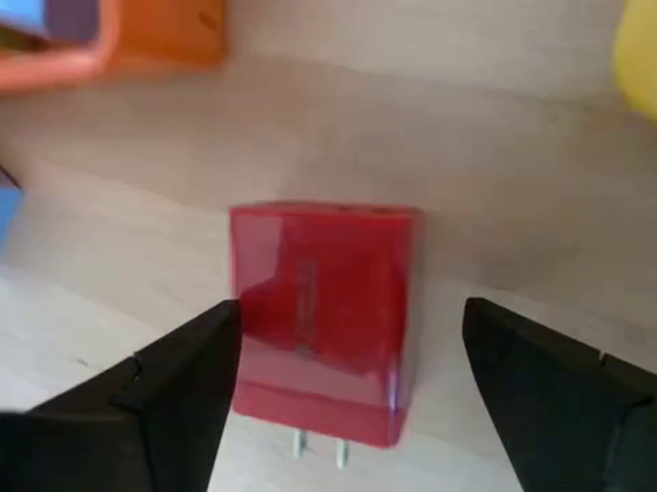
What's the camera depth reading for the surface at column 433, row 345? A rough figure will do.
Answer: 12 cm
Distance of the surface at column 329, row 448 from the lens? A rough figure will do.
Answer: 14 cm
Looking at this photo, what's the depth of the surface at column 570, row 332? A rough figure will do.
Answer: 11 cm
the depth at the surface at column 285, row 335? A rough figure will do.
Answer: 11 cm
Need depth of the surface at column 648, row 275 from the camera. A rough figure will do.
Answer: 10 cm
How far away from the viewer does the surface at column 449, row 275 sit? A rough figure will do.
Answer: 12 cm
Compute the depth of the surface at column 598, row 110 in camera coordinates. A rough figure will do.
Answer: 10 cm
